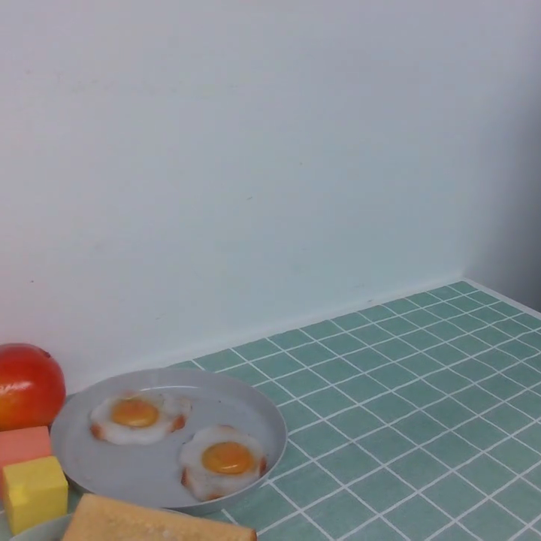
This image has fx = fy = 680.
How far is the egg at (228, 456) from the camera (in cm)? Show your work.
Real size ≈ 6.8 cm
Edges: (183, 473), (261, 445)
Size in the image = √((261 − 183)² + (473 − 445)²) = 83 px
Depth = focal length × real size ÷ size in the image = 680 × 6.8 ÷ 83 = 55.7 cm
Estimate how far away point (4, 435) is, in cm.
48.4
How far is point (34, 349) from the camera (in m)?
0.525
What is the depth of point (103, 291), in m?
0.587
